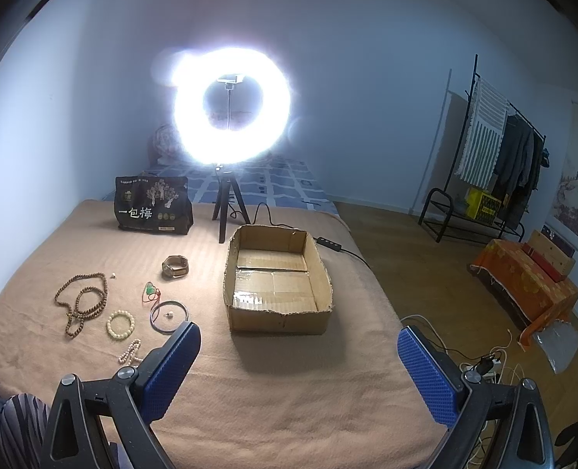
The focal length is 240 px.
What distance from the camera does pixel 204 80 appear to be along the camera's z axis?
0.459 meters

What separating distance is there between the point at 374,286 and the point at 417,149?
185.6cm

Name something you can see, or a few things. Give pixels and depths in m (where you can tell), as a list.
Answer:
- watch (175, 266): 0.476 m
- clothes rack (488, 150): 1.407 m
- long brown bead necklace (82, 300)
- white bead bracelet (121, 323)
- green pendant (150, 288): 0.403 m
- dark bangle (168, 312)

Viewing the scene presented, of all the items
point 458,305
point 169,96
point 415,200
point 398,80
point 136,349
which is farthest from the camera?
point 415,200

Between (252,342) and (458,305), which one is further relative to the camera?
(458,305)

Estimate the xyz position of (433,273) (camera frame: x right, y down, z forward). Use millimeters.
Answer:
(869, 223, 1227)

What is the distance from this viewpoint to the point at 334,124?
1.725 m

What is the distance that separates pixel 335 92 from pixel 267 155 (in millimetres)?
846

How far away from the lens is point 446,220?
1564 mm

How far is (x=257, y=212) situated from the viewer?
775mm

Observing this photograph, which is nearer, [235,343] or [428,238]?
[235,343]

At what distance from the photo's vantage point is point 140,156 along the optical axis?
1.091m

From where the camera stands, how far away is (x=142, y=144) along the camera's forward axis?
1.088m

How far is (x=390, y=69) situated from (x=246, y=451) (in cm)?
225.0

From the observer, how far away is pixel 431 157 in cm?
187.1

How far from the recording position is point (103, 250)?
0.471m

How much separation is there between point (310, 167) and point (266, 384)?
5.867 ft

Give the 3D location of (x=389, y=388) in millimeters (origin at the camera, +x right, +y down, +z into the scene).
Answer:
(156, 236, 288)
